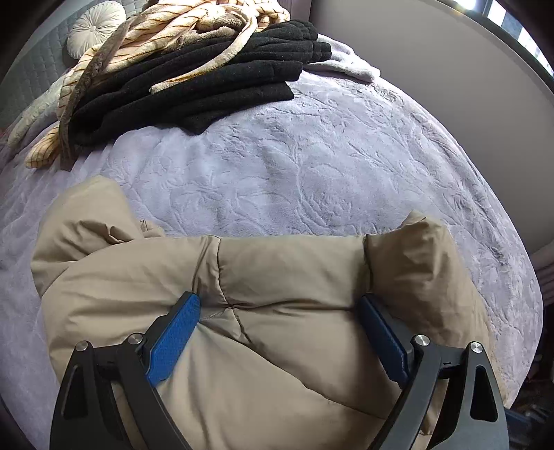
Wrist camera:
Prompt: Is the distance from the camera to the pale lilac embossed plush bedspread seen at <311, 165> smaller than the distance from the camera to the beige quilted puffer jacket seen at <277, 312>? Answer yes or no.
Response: no

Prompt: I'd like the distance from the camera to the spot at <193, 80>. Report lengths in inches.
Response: 8.7 in

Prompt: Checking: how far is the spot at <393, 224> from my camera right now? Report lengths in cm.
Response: 19.3 cm

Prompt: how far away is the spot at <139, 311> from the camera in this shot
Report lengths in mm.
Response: 97 mm

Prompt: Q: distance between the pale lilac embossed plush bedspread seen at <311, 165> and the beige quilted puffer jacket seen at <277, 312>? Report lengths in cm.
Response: 16.0 cm

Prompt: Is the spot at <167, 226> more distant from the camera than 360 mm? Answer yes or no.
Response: no

